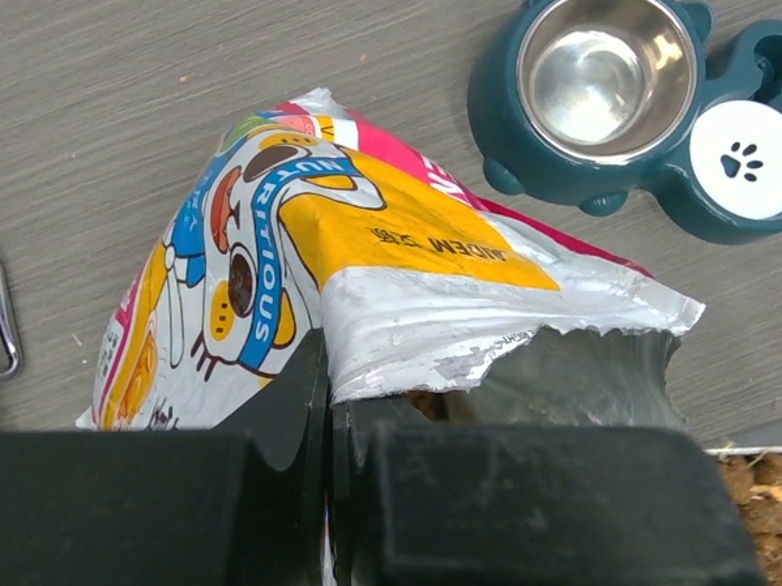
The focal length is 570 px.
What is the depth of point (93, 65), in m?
0.45
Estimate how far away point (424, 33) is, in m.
0.45
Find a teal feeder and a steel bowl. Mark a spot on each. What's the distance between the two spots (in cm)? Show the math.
Teal feeder: pixel (614, 110), depth ~ 40.6 cm
Steel bowl: pixel (606, 63), depth ~ 40.5 cm
Gap in the image plane ~ 3.4 cm
Depth gap = 40.6 - 40.5 = 0.1 cm
Distance = sqrt(gap in the image plane**2 + depth gap**2) = sqrt(3.4**2 + 0.1**2) = 3.4 cm
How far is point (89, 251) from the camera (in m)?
0.43
